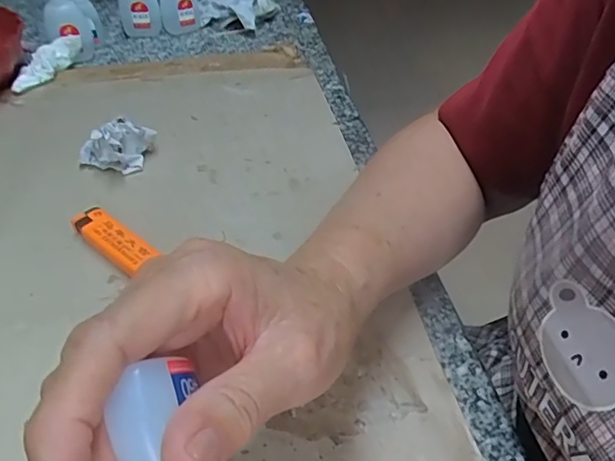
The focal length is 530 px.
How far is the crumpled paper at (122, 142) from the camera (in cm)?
40.8
